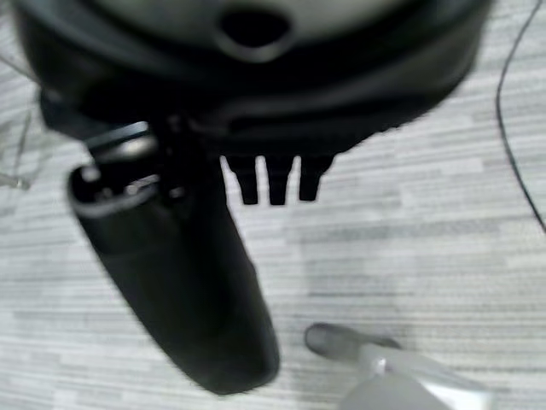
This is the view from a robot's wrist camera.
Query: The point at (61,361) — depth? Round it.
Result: 74 centimeters
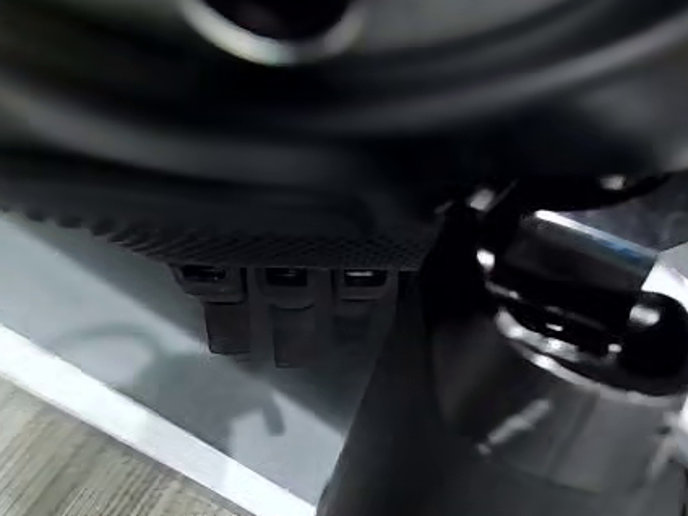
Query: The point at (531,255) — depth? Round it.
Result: 7 centimeters
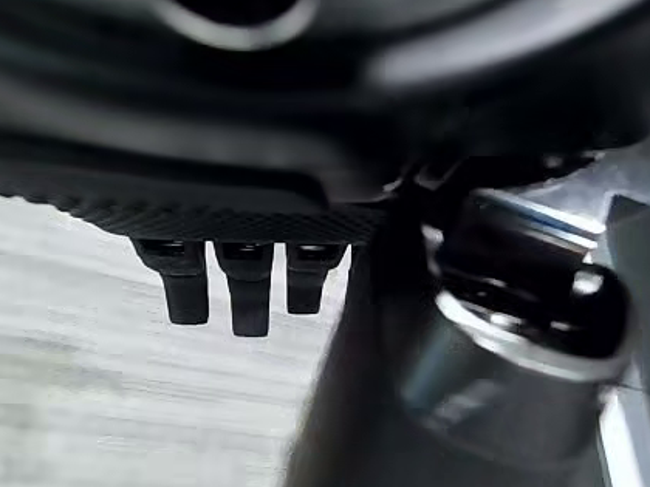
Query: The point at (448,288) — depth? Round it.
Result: 7 centimeters
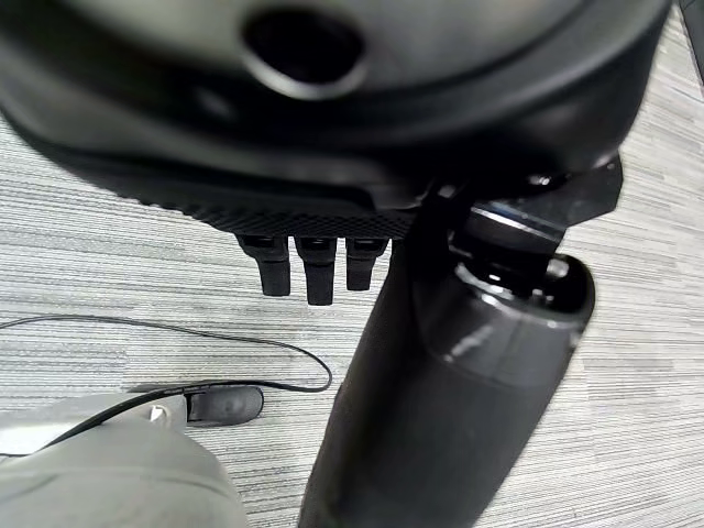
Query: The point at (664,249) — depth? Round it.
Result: 104 centimeters
